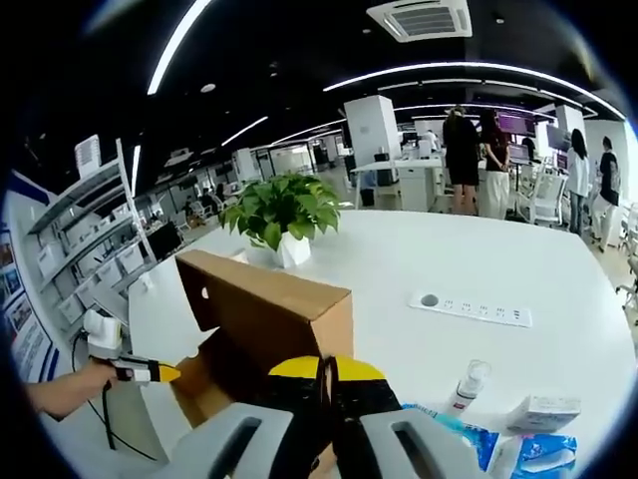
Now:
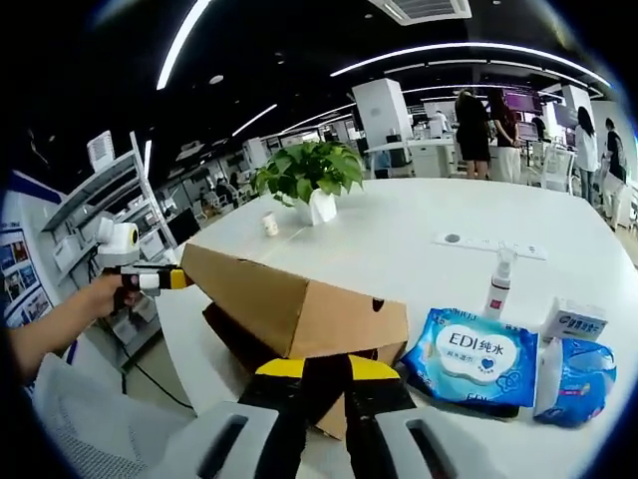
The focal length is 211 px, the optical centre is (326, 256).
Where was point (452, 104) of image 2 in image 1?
[442, 122]
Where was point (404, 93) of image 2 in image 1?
[395, 110]
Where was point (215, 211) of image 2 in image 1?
[200, 221]
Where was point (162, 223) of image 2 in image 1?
[143, 237]
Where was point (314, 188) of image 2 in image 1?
[284, 232]
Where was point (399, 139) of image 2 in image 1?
[387, 158]
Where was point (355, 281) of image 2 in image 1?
hidden
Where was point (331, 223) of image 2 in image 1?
[303, 266]
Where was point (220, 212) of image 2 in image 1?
[205, 223]
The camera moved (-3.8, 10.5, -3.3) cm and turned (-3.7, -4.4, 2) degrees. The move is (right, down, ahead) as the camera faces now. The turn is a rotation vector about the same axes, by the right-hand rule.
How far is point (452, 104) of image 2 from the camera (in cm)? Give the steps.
Match in image 1: (442, 122)
Lens distortion: too large to triangulate
Depth by eye ~ 411.9 cm
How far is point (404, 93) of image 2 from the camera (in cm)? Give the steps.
Match in image 1: (395, 110)
Lens distortion: too large to triangulate
Depth by eye ~ 471.2 cm
